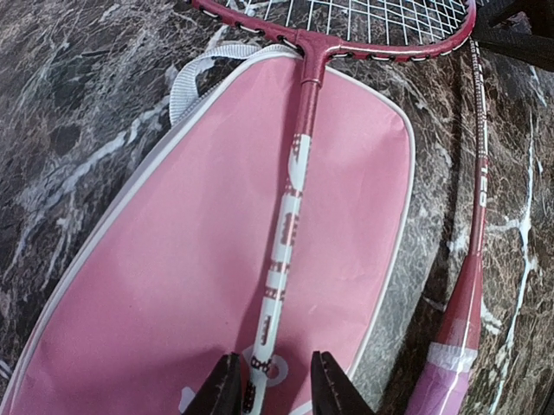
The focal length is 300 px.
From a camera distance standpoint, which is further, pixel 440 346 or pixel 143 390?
pixel 440 346

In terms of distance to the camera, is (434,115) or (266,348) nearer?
(266,348)

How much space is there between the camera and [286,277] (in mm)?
95

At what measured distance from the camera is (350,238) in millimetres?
107

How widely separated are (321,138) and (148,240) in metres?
0.07

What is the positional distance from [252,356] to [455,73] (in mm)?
199

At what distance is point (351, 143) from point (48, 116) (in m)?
0.14

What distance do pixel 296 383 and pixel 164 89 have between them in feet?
0.45

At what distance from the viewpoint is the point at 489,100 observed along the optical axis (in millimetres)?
156

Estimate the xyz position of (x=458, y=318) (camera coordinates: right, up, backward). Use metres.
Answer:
(0.085, -0.050, -0.110)

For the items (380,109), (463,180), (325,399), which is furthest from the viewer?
(463,180)

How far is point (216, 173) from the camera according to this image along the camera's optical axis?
0.10 m

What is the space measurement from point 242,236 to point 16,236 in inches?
4.31

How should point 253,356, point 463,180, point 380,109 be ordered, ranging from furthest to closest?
point 463,180, point 380,109, point 253,356

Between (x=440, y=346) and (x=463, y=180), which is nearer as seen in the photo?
(x=440, y=346)

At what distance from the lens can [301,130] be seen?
10.2 cm

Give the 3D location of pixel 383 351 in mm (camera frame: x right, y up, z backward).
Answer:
(53, -66, -120)

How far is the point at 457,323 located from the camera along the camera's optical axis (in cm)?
10.9

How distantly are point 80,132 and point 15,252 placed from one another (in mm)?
65

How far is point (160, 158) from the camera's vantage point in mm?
94

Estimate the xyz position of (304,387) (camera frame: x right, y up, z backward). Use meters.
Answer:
(0.013, -0.068, -0.099)

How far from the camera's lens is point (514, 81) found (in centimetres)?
16.7

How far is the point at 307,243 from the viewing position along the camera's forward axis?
104 millimetres
